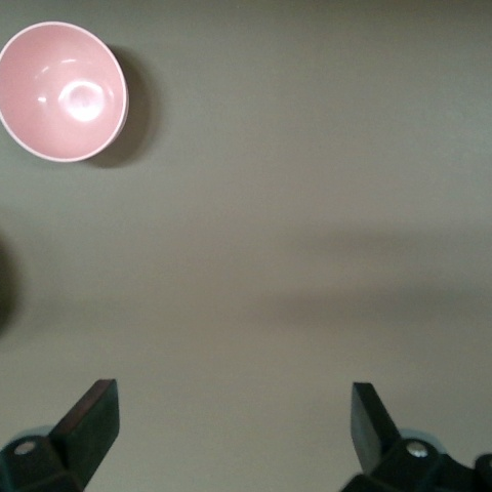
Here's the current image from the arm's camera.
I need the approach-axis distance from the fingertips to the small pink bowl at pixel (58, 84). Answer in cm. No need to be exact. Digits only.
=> 30
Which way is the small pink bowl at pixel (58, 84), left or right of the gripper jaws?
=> left
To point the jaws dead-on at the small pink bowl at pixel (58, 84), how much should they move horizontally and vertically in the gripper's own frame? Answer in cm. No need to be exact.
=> 22 left, 21 up
